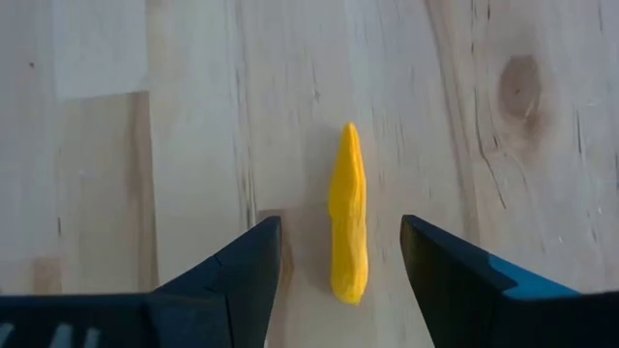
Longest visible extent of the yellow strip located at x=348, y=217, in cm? 6.8
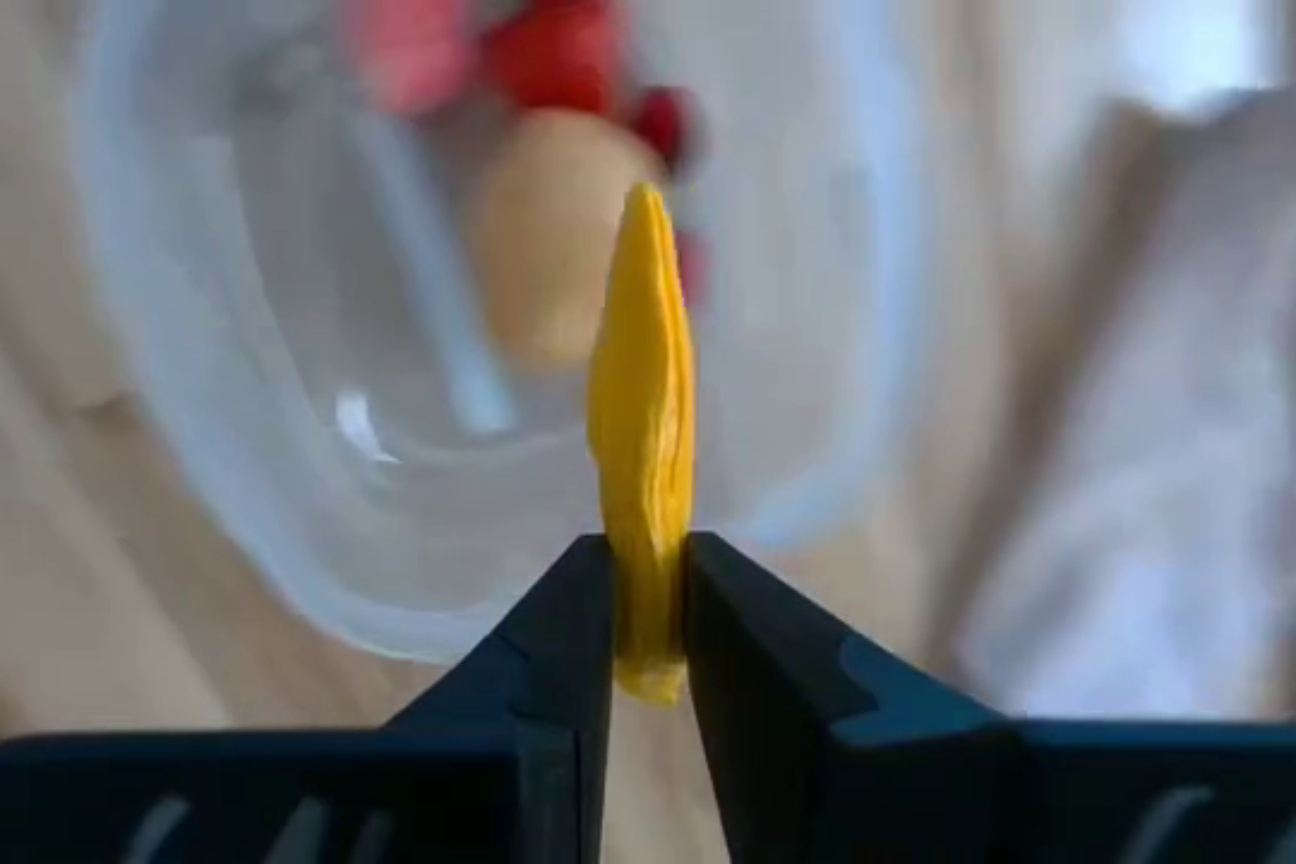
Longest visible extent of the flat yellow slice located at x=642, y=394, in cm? 7.1
